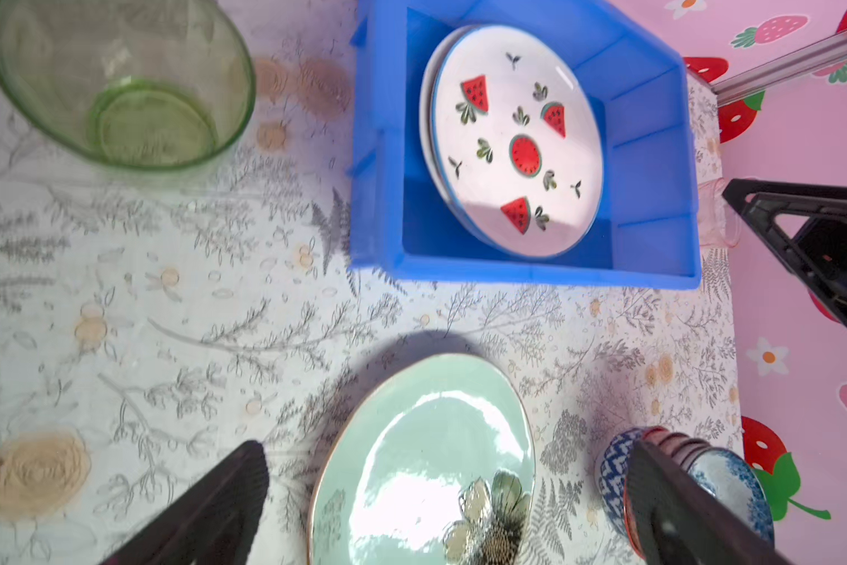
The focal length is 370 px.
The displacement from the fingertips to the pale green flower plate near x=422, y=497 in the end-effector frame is 1.9 cm to the left, 21.4 cm down and 12.4 cm forward.
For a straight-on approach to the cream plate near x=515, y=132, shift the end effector 6.7 cm to the right and 2.0 cm up.
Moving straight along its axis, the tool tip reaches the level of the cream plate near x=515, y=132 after 30.1 cm.
